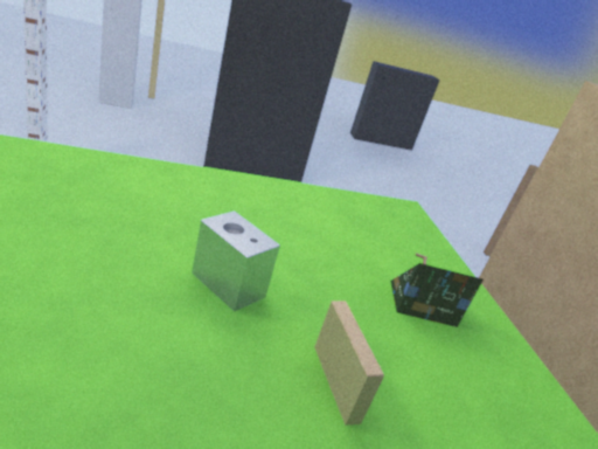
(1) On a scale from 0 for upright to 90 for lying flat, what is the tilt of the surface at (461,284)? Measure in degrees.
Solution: 0
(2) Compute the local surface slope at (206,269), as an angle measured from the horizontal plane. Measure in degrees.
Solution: 90
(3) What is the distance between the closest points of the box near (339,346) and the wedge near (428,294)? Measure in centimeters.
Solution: 10.4
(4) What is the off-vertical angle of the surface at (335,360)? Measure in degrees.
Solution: 0
